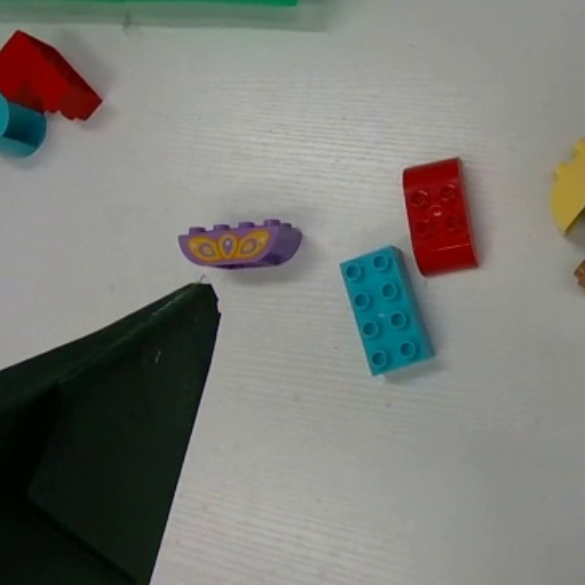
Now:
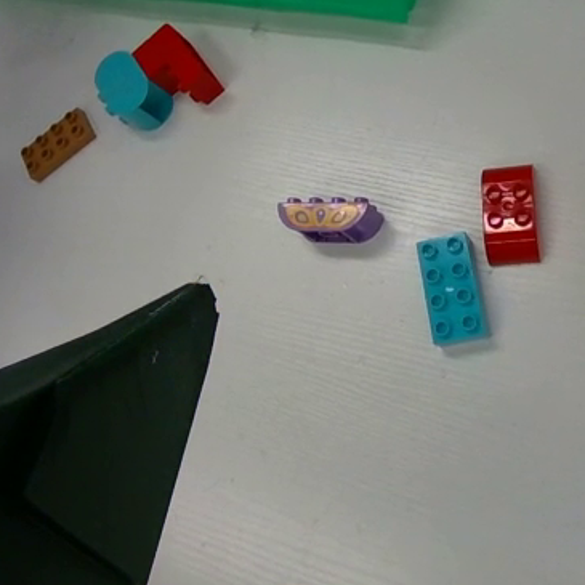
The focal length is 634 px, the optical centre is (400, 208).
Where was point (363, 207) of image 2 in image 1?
[274, 230]
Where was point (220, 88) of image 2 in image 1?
[97, 100]
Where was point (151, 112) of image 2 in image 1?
[20, 139]
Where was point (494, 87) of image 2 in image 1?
[406, 69]
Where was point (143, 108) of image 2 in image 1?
[8, 135]
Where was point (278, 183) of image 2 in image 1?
[179, 205]
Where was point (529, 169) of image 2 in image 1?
[455, 163]
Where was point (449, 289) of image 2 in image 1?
[381, 314]
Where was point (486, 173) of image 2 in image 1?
[408, 174]
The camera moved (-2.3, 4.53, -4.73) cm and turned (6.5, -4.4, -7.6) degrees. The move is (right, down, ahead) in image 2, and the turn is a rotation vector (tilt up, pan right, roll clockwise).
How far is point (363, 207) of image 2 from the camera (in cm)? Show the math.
Match in image 1: (274, 230)
Lens distortion: small
Corrected for the turn = (274, 230) rotated by (-6.5, 4.4, 7.6) degrees = (316, 288)
Shift in y = 288 - 207 = 81 px
Pixels from centre = 288 - 208 = 80 px
Depth = (focal length * move down - pixels from centre * move ahead) / shift = (634 * 4.53 - 80 * (-4.73)) / 81 = (2872.02 - (-378.4)) / 81 = 3250.42 / 81 = 40.1 cm
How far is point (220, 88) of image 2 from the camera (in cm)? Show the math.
Match in image 1: (97, 100)
Lens distortion: small
Corrected for the turn = (97, 100) rotated by (-6.5, 4.4, 7.6) degrees = (170, 141)
Shift in y = 141 - 88 = 53 px
Pixels from centre = 141 - 208 = -67 px
Depth = (focal length * move down - pixels from centre * move ahead) / shift = (634 * 4.53 - (-67) * (-4.73)) / 53 = (2872.02 - 316.91) / 53 = 2555.11 / 53 = 48.2 cm
